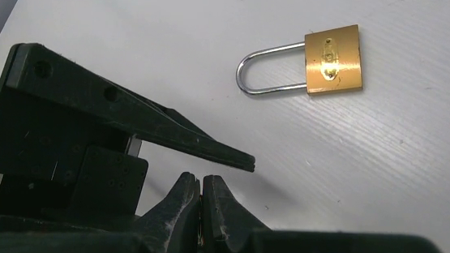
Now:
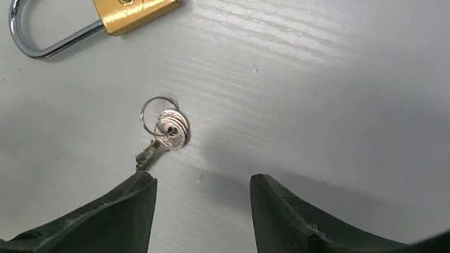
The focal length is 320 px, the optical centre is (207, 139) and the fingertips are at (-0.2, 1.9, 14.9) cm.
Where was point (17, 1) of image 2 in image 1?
[249, 58]
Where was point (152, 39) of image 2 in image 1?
[332, 103]
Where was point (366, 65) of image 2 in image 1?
out of view
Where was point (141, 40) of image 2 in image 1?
[323, 102]
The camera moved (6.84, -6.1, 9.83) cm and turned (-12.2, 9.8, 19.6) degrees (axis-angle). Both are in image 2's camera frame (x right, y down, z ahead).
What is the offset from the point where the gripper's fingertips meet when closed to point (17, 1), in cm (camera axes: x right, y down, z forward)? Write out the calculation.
Same point in image 1: (249, 58)
Lens distortion: small
Corrected for the turn = (249, 58) rotated by (12.2, -9.8, -19.6) degrees = (152, -20)
Shift in x = 152 - 17 = 135 px
Pixels from centre = 152 - 207 = -55 px
Depth = (focal length * move right - pixels from centre * move ahead) / shift = (320 * 6.84 - (-55) * 9.83) / 135 = (2188.8 - (-540.65)) / 135 = 2729.45 / 135 = 20.2 cm
Right of the camera ~ -12.2 cm
Down from the camera ~ -8.9 cm
Offset = (right, down, depth) - fingertips = (-12.2, -8.9, 20.2) - (-0.2, 1.9, 14.9) = (-12.0, -10.8, 5.3) cm
Would the fingertips close on that exact spot? no
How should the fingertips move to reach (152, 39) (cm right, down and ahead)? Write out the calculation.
Same point in image 1: (332, 103)
Lens distortion: small
Corrected for the turn = (332, 103) rotated by (12.2, -9.8, -19.6) degrees = (248, 4)
Shift in x = 248 - 152 = 96 px
Pixels from centre = 248 - 207 = 41 px
Depth = (focal length * move right - pixels from centre * move ahead) / shift = (320 * 6.84 - 41 * 9.83) / 96 = (2188.8 - 403.03) / 96 = 1785.77 / 96 = 18.6 cm
Right of the camera = (x - centre x) * depth / focal length = (152 - 207) * 18.6 / 320 = -3.2 cm
Down from the camera = (y - centre y) * depth / focal length = (39 - 139) * 18.6 / 320 = -5.8 cm
Offset = (right, down, depth) - fingertips = (-3.2, -5.8, 18.6) - (-0.2, 1.9, 14.9) = (-3.0, -7.7, 3.7) cm
Would the fingertips close on that exact spot? no
